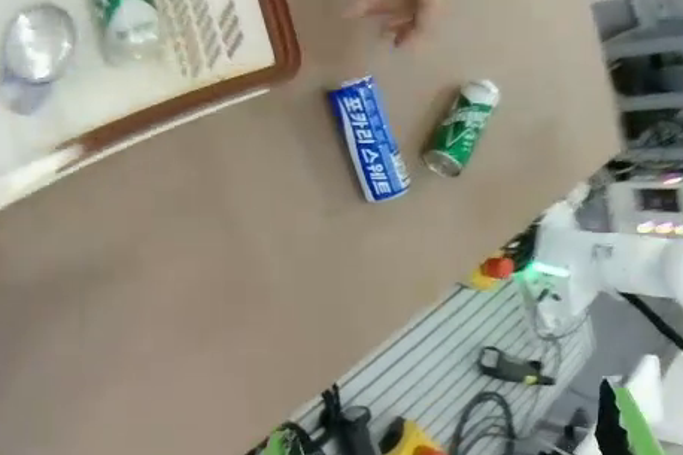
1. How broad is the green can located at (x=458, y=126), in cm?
~5.2 centimeters
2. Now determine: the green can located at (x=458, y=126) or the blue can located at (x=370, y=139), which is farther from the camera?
the green can
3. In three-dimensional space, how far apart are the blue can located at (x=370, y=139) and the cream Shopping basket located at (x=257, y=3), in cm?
~26.5 centimeters
